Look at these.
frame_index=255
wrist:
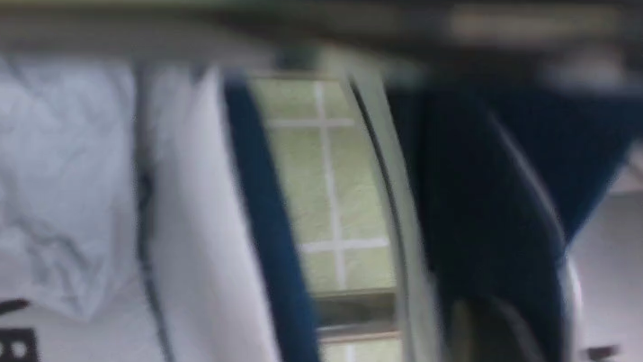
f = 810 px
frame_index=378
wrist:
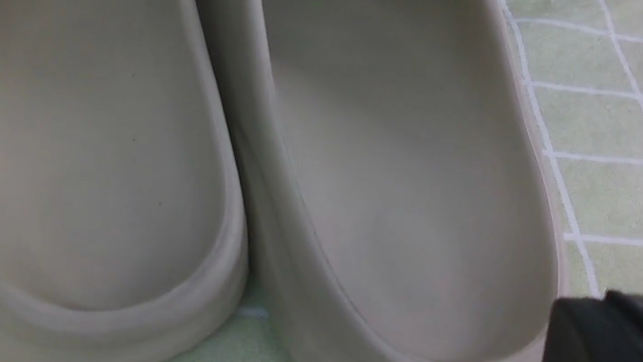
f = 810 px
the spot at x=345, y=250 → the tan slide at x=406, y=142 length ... 5.2 centimetres
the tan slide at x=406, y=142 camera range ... 26.7 centimetres
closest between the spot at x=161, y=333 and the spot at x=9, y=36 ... the spot at x=161, y=333
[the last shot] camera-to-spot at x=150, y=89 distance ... 25.2 centimetres
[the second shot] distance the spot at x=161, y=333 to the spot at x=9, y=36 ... 12.4 centimetres
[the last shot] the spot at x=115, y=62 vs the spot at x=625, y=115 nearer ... the spot at x=115, y=62
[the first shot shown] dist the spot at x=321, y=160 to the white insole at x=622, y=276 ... 11.8 centimetres
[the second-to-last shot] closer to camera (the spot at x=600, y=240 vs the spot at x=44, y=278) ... the spot at x=44, y=278
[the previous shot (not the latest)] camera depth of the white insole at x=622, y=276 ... 29.2 centimetres
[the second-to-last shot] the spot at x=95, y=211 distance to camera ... 22.1 centimetres
